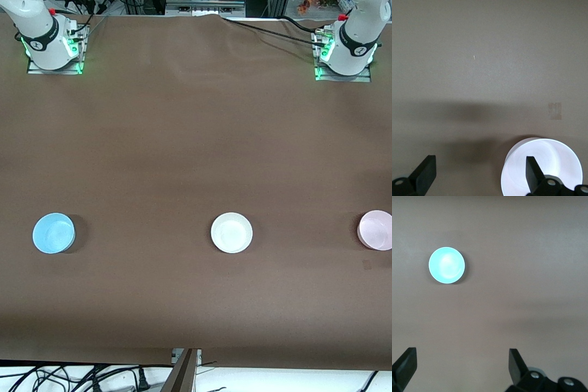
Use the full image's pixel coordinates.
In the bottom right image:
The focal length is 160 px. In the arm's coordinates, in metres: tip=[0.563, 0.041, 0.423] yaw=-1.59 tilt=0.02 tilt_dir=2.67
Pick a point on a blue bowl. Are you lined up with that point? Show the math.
Blue bowl: pixel (447, 265)
Going straight down, the gripper lands at: (471, 295)
Error right in the picture ≈ -0.084 m
Error up in the picture ≈ 0.108 m
Picture right, in the arm's axes = (cos(yaw), sin(yaw)) = (cos(-1.59), sin(-1.59)) = (-0.019, -1.000)
Picture up, in the arm's axes = (-sin(yaw), cos(yaw)) = (1.000, -0.019)
Move = error right × picture right + error up × picture up = -0.084 × (-0.019, -1.000) + 0.108 × (1.000, -0.019) = (0.110, 0.082) m
New position = tip + move = (0.563, 0.041) + (0.110, 0.082) = (0.673, 0.123) m
Length of the move = √(0.110² + 0.082²) = 0.137 m
Lined up (within 0.02 m)? 0.137 ≥ 0.02, so no
